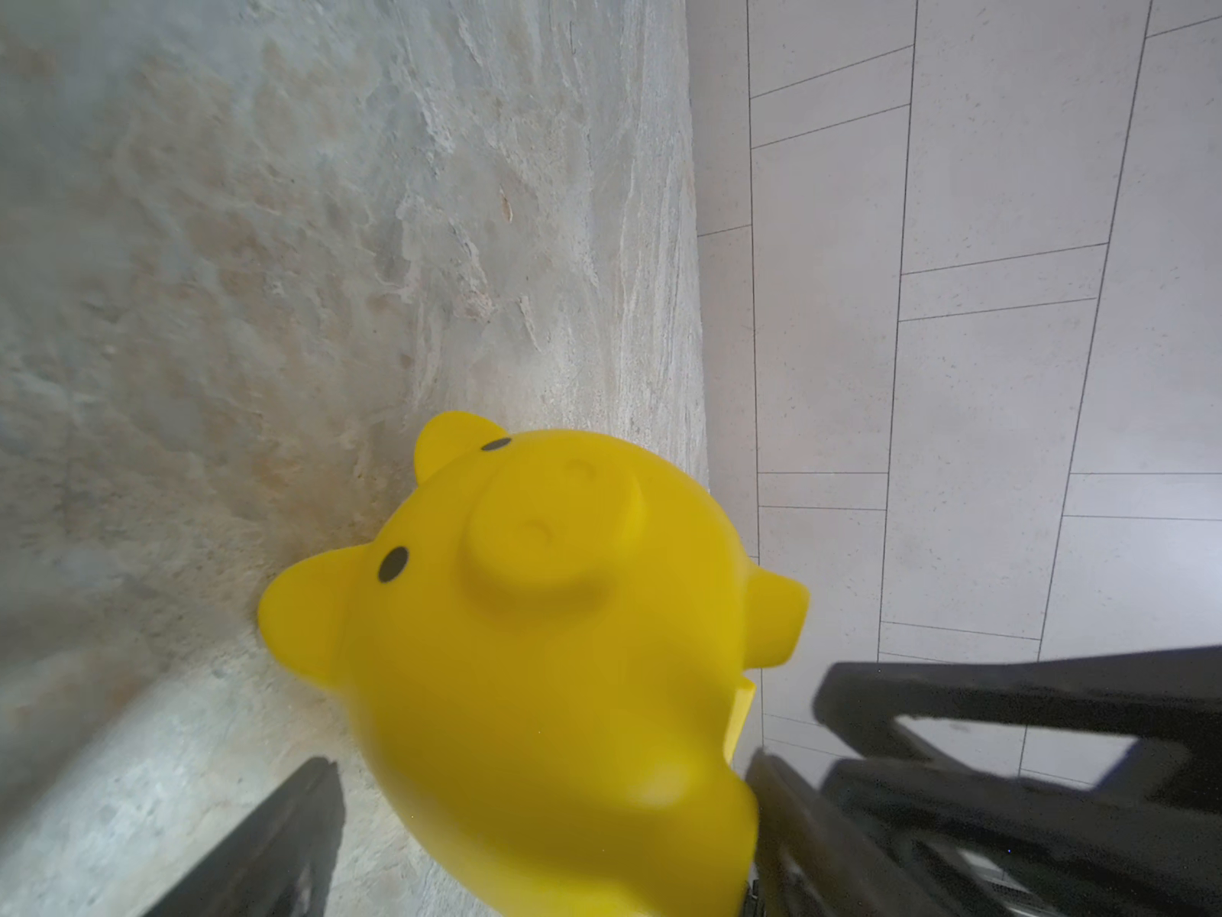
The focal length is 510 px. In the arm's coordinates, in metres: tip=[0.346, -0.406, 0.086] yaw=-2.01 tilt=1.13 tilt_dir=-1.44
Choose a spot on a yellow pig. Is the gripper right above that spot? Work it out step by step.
Yellow pig: pixel (535, 638)
Spot straight below the gripper: (306, 704)
Error right in the picture ~ -0.012 m, ignoring height (the point only appears right of the landing spot because of the viewpoint)
Error up in the picture ~ 0.025 m
Picture right, in the arm's axes = (cos(yaw), sin(yaw)) = (cos(-2.01), sin(-2.01)) = (-0.425, -0.905)
Picture up, in the arm's axes = (-sin(yaw), cos(yaw)) = (0.905, -0.425)
Move = error right * picture right + error up * picture up = -0.012 * (-0.425, -0.905) + 0.025 * (0.905, -0.425) = (0.028, 0.000) m
New position = tip + move = (0.346, -0.406) + (0.028, 0.000) = (0.374, -0.406) m
Length of the move = sqrt(0.028**2 + 0.000**2) = 0.028 m
Lined up (within 0.02 m)? 0.028 >= 0.02, so no
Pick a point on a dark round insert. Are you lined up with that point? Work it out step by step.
Dark round insert: pixel (393, 565)
Spot straight below the gripper: (306, 704)
Error right in the picture ~ -0.009 m, ignoring height (the point only appears right of the landing spot because of the viewpoint)
Error up in the picture ~ 0.035 m
Picture right, in the arm's axes = (cos(yaw), sin(yaw)) = (cos(-2.01), sin(-2.01)) = (-0.425, -0.905)
Picture up, in the arm's axes = (-sin(yaw), cos(yaw)) = (0.905, -0.425)
Move = error right * picture right + error up * picture up = -0.009 * (-0.425, -0.905) + 0.035 * (0.905, -0.425) = (0.036, -0.007) m
New position = tip + move = (0.346, -0.406) + (0.036, -0.007) = (0.382, -0.413) m
Length of the move = sqrt(0.036**2 + (-0.007)**2) = 0.037 m
Lined up (within 0.02 m)? 0.037 >= 0.02, so no
